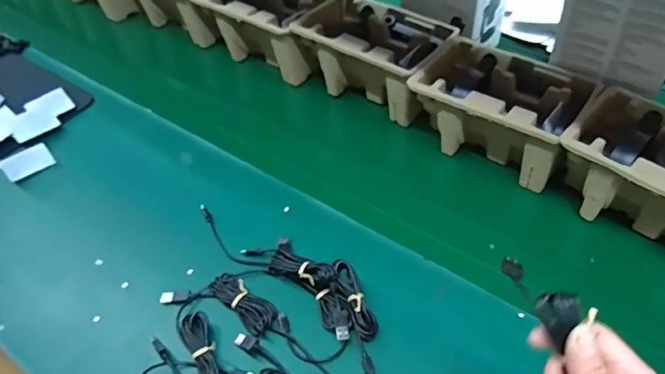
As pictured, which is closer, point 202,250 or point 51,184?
point 202,250

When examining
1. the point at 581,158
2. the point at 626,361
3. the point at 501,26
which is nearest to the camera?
the point at 626,361

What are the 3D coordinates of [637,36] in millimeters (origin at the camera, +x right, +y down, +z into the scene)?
(381, -188, 554)

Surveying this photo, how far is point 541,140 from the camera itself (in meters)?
0.541

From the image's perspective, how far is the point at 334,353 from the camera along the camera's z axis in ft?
1.602

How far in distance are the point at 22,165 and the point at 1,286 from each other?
190mm

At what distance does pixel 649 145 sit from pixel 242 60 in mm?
693

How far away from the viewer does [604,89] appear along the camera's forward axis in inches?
22.56

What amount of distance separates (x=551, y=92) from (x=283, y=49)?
41.7 cm

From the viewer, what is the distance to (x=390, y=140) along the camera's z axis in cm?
79.4

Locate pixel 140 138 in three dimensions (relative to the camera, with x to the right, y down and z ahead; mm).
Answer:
(-284, -70, 775)

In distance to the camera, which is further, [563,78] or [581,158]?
[563,78]

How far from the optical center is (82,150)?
2.528 ft

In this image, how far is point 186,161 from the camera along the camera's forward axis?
721 mm

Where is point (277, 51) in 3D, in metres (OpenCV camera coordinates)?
(-0.081, -0.215, 0.800)

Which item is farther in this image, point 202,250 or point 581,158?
point 202,250

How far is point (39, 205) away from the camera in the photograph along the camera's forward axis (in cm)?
70.2

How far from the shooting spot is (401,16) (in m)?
0.770

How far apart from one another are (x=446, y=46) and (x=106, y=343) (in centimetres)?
57.3

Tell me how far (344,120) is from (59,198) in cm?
43.8

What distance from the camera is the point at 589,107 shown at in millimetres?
555

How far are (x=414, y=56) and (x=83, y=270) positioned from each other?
1.663 feet

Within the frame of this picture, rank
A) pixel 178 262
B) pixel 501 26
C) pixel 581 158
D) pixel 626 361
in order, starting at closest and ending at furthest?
pixel 626 361
pixel 581 158
pixel 178 262
pixel 501 26
